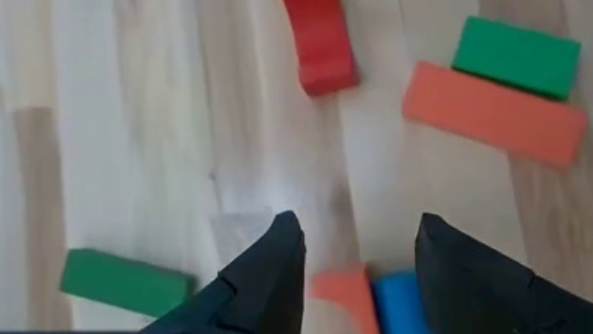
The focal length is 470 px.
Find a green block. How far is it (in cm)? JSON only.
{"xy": [518, 57], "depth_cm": 24.5}
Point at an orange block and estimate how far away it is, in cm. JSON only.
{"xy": [524, 124], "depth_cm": 24.0}
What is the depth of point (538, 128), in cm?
23.8
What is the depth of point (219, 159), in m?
0.28
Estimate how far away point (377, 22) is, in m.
0.27
